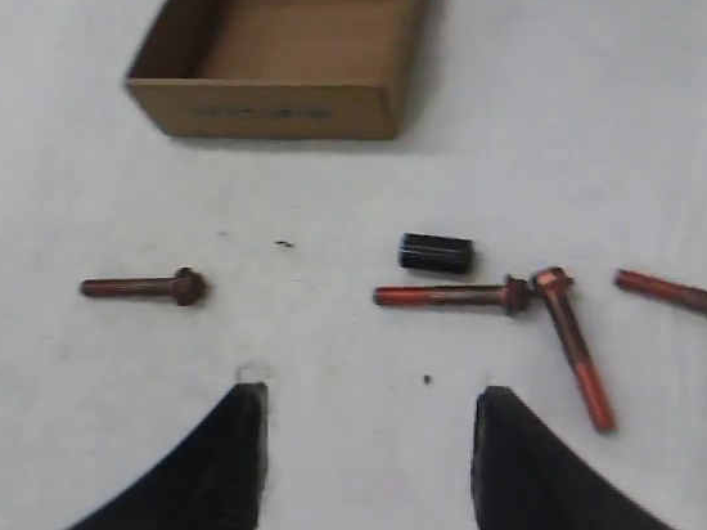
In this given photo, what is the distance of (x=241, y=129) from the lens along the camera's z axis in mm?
363

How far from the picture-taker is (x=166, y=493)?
0.242 ft

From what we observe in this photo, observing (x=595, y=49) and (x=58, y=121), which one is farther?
(x=58, y=121)

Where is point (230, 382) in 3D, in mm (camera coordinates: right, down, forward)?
(-61, 58, 315)

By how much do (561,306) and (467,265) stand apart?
0.05m

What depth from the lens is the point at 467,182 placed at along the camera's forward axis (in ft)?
1.06

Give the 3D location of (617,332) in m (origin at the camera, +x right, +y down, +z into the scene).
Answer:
(0.117, 0.030, 0.276)

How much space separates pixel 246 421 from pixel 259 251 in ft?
0.83

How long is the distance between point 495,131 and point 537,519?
0.28m

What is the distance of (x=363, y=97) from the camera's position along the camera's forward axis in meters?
0.32

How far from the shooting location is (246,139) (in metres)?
0.37

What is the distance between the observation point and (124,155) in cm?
39.1

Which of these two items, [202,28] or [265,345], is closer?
[265,345]

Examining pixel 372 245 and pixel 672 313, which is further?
pixel 372 245

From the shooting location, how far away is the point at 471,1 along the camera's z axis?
369mm

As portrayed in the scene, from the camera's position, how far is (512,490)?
8.1 centimetres

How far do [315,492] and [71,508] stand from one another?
0.12m
